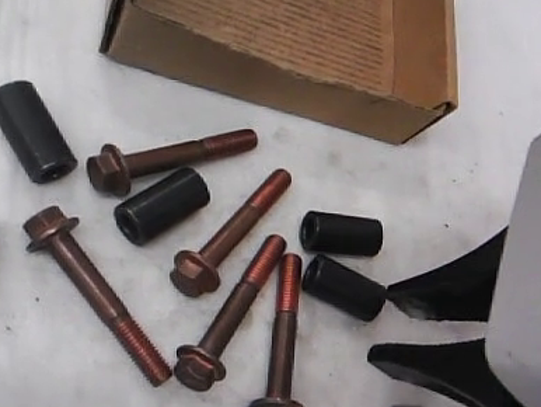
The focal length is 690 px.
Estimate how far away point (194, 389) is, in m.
0.254
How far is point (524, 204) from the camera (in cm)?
16.4
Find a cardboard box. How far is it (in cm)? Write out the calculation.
Pixel: (289, 89)
Edge pixels: (101, 53), (456, 53)
Size in pixels = 456 − 101 = 355 px
True size ≈ 15.8 cm
Distance = focal length × true size / size in pixels = 690 × 15.8 / 355 = 30.7 cm
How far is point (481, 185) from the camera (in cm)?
36.4
